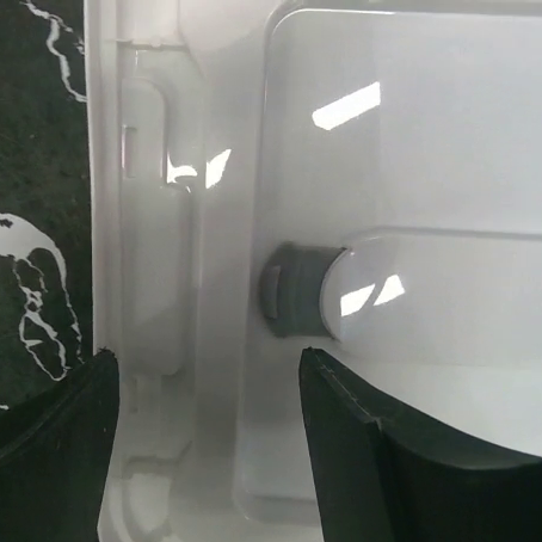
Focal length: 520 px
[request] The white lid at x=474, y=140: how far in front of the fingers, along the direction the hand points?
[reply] 3.3cm
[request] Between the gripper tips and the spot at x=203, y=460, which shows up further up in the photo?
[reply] the gripper tips
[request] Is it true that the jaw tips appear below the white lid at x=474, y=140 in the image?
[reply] yes
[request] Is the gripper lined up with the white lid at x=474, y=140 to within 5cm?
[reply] no
